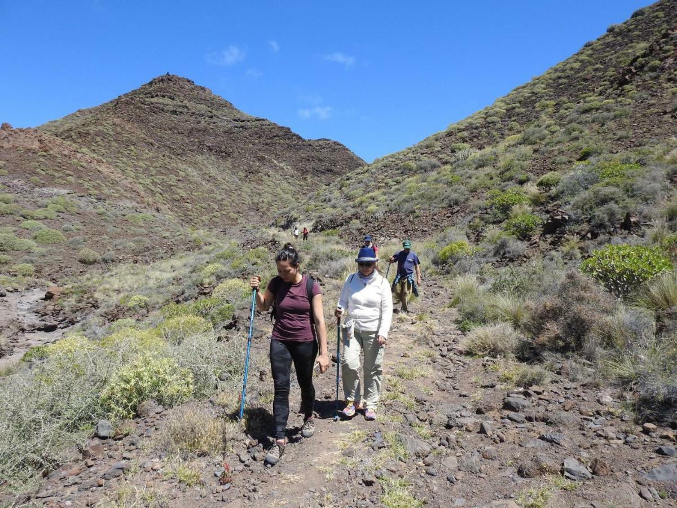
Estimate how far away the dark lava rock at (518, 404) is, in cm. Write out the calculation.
Opposite edges: (503, 402), (531, 405)
Physical span ~ 31.2 cm
Span in pixels = sqrt((531 - 503)**2 + (405 - 402)**2) = 28 px
Focal length ~ 350 px
Distance from the camera = focal length * physical span / span in pixels = 350 * 31.2 / 28 = 390.0 cm
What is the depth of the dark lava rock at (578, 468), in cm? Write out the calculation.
Opposite edges: (562, 465), (592, 475)
Physical span ~ 24.6 cm
Span in pixels = sqrt((592 - 562)**2 + (475 - 465)**2) = 32 px
Distance from the camera = focal length * physical span / span in pixels = 350 * 24.6 / 32 = 269.1 cm
